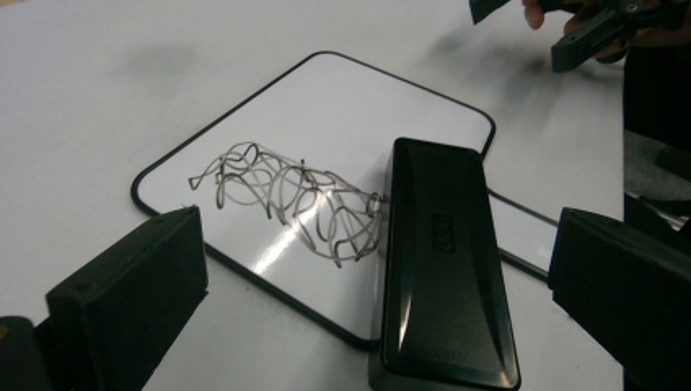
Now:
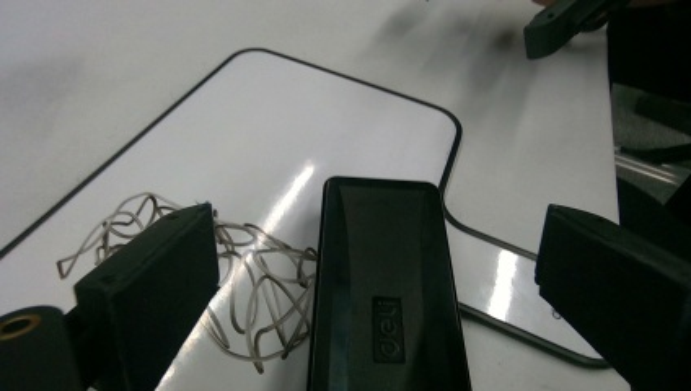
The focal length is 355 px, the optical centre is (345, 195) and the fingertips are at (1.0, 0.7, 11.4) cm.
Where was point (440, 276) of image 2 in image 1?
[481, 207]
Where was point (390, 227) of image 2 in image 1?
[444, 172]
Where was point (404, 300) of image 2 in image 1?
[455, 218]
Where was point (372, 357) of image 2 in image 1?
[432, 247]
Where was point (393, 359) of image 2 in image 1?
[447, 250]
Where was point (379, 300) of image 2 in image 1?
[437, 216]
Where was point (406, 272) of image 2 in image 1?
[456, 202]
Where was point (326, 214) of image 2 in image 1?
[396, 159]
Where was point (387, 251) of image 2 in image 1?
[442, 187]
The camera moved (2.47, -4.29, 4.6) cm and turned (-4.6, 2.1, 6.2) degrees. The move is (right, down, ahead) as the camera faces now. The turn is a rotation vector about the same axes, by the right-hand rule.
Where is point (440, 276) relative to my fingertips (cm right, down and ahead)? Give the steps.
In image 1: (481, 207)
Lens distortion: small
With the camera's turn undone = (481, 207) rotated by (4.6, -2.1, -6.2) degrees = (466, 165)
Parallax in y = 165 − 276 = -111 px
Pixels from centre = 165 − 195 = -30 px
Depth = (focal length × move down − pixels from centre × move ahead) / parallax = (355 × (-4.29) − (-30) × 4.6) / (-111) = (-1522.95 − (-138)) / (-111) = -1384.95 / (-111) = 12.5 cm
Right of the camera = (x − centre x) × depth / focal length = (440 − 345) × 12.5 / 355 = 3.3 cm
Down from the camera = (y − centre y) × depth / focal length = (276 − 195) × 12.5 / 355 = 2.9 cm
Offset = (right, down, depth) − fingertips = (3.3, 2.9, 12.5) − (1.0, 0.7, 11.4) = (2.3, 2.2, 1.1) cm
Between the fingers? no
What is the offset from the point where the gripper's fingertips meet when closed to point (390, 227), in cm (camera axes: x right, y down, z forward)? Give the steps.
In image 1: (444, 172)
Lens distortion: small
With the camera's turn undone = (444, 172) rotated by (4.6, -2.1, -6.2) degrees = (426, 134)
Parallax in y = 134 − 227 = -93 px
Pixels from centre = 134 − 195 = -61 px
Depth = (focal length × move down − pixels from centre × move ahead) / parallax = (355 × (-4.29) − (-61) × 4.6) / (-93) = (-1522.95 − (-280.6)) / (-93) = -1242.35 / (-93) = 13.4 cm
Right of the camera = (x − centre x) × depth / focal length = (390 − 345) × 13.4 / 355 = 1.7 cm
Down from the camera = (y − centre y) × depth / focal length = (227 − 195) × 13.4 / 355 = 1.2 cm
Offset = (right, down, depth) − fingertips = (1.7, 1.2, 13.4) − (1.0, 0.7, 11.4) = (0.7, 0.5, 2.0) cm
Between the fingers? no
